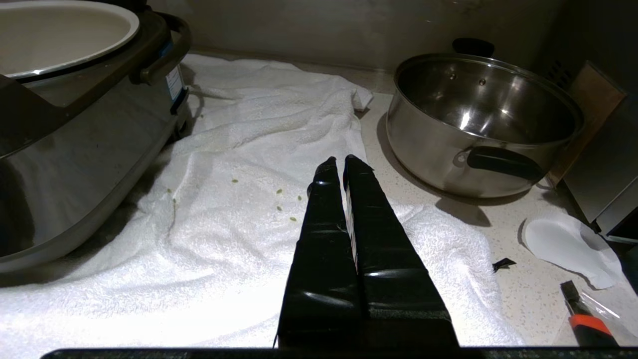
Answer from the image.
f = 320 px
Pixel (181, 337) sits 29 cm from the camera.
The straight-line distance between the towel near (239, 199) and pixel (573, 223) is 45 cm.
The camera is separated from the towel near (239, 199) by 40 cm.
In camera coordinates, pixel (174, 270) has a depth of 33 cm.
